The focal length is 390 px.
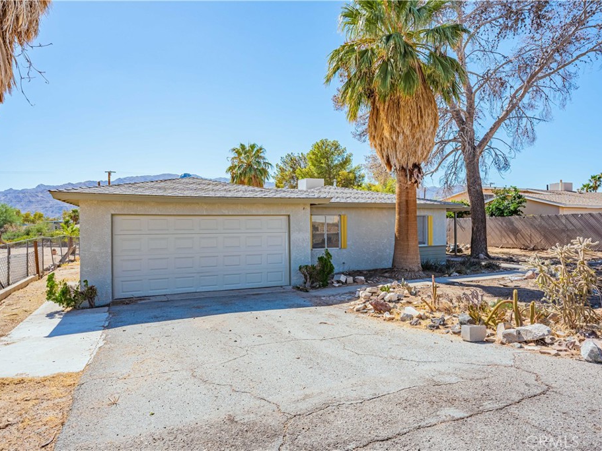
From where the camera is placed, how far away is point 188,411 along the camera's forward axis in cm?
377

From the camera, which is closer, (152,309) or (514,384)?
(514,384)

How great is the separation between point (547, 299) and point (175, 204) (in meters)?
8.63

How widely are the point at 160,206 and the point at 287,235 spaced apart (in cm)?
367

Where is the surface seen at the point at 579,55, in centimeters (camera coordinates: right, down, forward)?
(1248, -760, 1699)

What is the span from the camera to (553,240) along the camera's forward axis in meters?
20.2

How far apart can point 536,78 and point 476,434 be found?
63.6 feet

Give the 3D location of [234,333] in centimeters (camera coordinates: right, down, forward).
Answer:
(-114, 184, 666)

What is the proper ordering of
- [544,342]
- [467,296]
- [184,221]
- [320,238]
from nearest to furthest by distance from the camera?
[544,342]
[467,296]
[184,221]
[320,238]

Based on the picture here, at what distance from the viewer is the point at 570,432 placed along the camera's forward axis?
320 centimetres

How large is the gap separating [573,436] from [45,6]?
8.32 metres

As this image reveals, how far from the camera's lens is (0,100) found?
5.61 meters

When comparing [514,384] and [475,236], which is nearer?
[514,384]

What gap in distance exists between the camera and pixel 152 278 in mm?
10293

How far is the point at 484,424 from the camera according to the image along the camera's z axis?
11.0ft

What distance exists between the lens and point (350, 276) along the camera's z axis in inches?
513

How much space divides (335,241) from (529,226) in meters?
13.7

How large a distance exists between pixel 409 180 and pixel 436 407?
9.84 m

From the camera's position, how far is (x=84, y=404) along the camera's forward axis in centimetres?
399

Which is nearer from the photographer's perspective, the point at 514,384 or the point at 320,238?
the point at 514,384

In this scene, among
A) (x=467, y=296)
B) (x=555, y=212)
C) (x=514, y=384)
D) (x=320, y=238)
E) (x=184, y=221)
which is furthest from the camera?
(x=555, y=212)

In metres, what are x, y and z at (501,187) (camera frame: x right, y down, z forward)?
(15.16, -2.90, 28.94)

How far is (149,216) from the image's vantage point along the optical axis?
1020 centimetres
